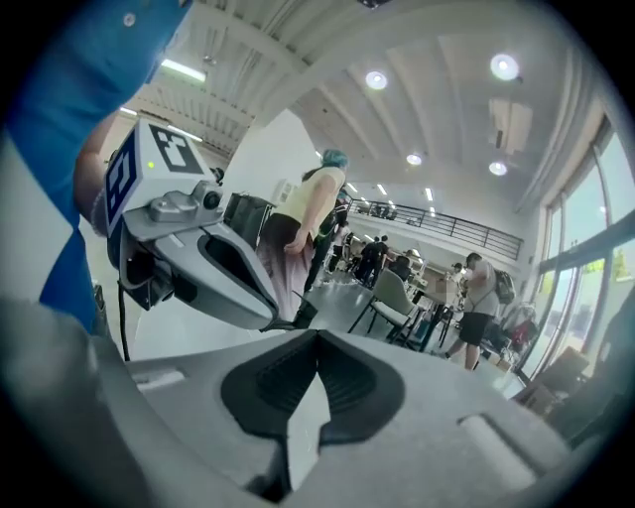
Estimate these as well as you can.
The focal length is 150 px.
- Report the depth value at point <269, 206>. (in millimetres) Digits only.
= 2472
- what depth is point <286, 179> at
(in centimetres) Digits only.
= 363.9
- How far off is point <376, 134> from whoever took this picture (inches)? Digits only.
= 180.3
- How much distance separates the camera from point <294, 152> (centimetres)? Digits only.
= 349.1
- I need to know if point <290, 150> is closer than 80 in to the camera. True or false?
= False.
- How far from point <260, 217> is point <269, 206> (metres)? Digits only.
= 0.252
